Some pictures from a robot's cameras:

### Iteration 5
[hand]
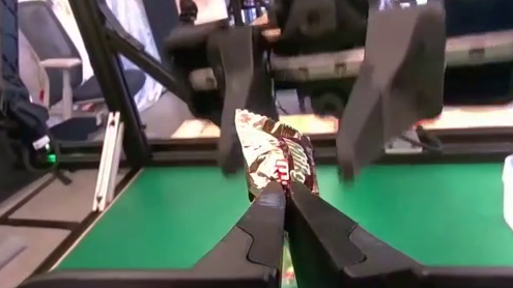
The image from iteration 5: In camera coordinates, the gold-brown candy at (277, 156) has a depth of 12 cm.

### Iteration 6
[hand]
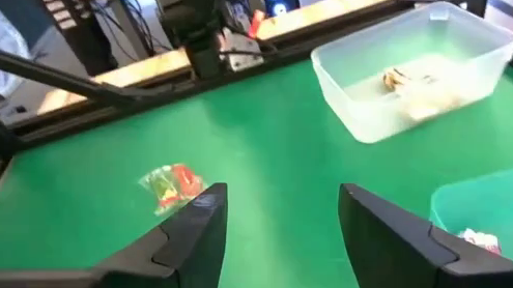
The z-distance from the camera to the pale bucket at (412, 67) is 44 cm.
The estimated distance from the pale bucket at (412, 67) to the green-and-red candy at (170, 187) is 34 cm.
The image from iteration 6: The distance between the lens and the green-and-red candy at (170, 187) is 39 cm.
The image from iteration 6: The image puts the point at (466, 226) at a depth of 26 cm.
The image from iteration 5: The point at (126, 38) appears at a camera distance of 48 cm.
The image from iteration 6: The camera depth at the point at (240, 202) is 36 cm.
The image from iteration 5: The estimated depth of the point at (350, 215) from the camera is 39 cm.
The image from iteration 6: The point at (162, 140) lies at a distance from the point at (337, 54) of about 26 cm.
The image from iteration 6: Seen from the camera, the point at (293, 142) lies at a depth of 40 cm.
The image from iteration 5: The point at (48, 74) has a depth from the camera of 214 cm.
